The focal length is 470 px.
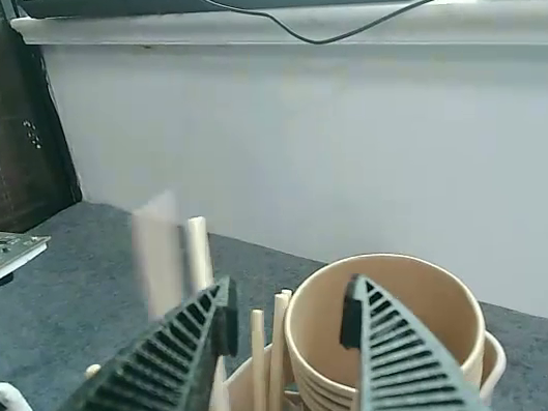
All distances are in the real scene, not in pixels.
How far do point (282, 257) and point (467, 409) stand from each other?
464mm

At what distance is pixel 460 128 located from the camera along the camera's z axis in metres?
0.393

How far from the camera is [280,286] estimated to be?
0.494 m

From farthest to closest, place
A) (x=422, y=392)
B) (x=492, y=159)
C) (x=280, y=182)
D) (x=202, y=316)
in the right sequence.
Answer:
(x=280, y=182) → (x=492, y=159) → (x=202, y=316) → (x=422, y=392)

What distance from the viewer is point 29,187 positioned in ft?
2.205

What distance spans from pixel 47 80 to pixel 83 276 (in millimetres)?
302

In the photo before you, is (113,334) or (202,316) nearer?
(202,316)

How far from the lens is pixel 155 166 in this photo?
62.0cm

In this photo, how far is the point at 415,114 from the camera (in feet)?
1.336

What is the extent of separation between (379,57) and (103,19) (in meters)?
0.324

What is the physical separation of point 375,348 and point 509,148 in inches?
13.32

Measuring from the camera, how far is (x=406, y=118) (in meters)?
0.414

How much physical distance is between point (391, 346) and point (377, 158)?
1.194ft

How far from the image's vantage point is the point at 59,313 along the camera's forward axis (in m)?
0.489

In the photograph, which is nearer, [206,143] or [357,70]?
[357,70]

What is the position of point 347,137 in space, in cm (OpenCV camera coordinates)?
(7.1, -6.6, 45.2)

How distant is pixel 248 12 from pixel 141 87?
210 mm

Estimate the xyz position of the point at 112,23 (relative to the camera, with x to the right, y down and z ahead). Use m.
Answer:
(-0.182, -0.205, 0.526)

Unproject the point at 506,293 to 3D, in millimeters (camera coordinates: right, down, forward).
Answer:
(214, 81, 433)

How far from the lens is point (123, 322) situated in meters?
0.466

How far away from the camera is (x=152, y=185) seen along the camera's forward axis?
25.23 inches

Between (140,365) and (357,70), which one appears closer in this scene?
(140,365)

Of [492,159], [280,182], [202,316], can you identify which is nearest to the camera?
[202,316]
